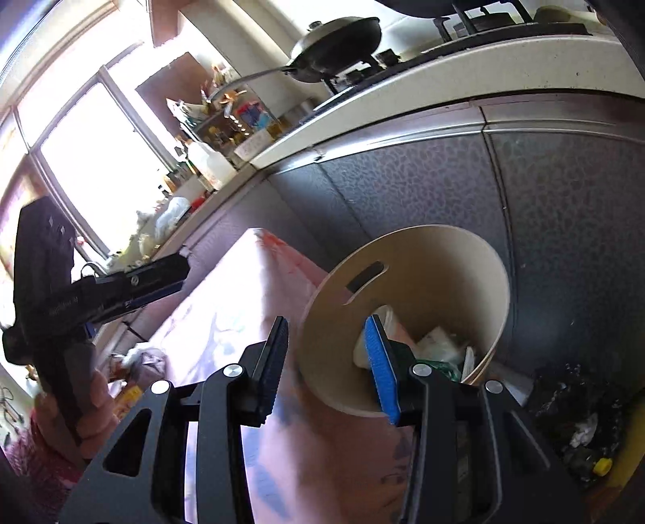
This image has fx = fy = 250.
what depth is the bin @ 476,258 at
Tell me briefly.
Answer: About 0.218 m.
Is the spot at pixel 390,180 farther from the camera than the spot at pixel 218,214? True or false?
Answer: False.
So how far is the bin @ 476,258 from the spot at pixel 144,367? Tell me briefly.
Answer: Approximately 0.486 m.
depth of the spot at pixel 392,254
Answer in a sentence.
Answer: It's roughly 0.309 m from the lens.
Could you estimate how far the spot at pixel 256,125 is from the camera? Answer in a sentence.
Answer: The spot at pixel 256,125 sits about 0.898 m away.
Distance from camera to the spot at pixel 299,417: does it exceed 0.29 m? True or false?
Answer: False.
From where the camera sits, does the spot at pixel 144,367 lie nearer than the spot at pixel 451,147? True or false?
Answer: False.
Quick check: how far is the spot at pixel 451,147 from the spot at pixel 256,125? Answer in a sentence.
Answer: I get 0.900 m.
